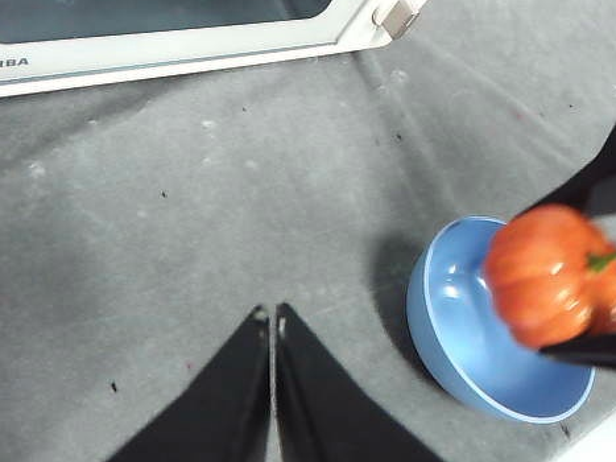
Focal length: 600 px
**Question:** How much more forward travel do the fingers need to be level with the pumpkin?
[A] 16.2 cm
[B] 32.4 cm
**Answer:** A

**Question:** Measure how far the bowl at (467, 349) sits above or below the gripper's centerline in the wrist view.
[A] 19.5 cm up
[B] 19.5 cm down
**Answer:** B

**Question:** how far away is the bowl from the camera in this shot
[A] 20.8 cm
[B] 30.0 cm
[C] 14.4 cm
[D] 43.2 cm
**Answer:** D

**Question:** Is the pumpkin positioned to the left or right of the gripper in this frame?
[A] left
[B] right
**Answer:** B

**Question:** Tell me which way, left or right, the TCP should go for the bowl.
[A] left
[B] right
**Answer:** B

